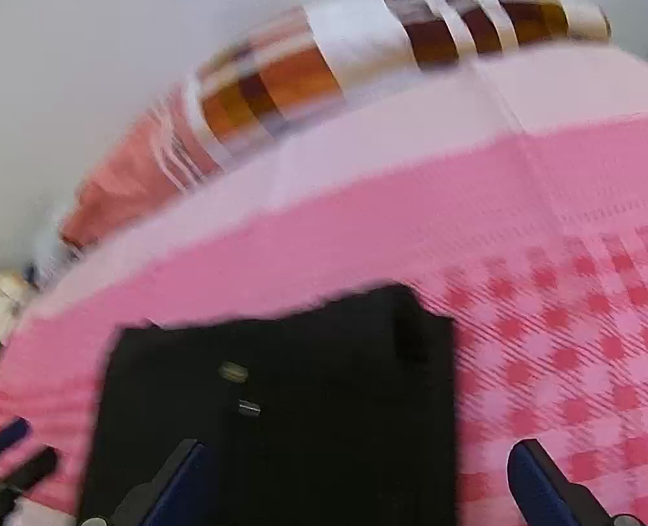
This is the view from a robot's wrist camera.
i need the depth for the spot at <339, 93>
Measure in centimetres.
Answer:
48.2 centimetres.
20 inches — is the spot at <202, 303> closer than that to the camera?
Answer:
Yes.
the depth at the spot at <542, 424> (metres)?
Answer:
0.152 metres.
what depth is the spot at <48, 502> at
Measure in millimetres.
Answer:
271 millimetres.
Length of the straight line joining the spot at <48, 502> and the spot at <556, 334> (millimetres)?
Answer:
457 millimetres.
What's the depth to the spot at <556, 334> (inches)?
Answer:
7.0 inches.
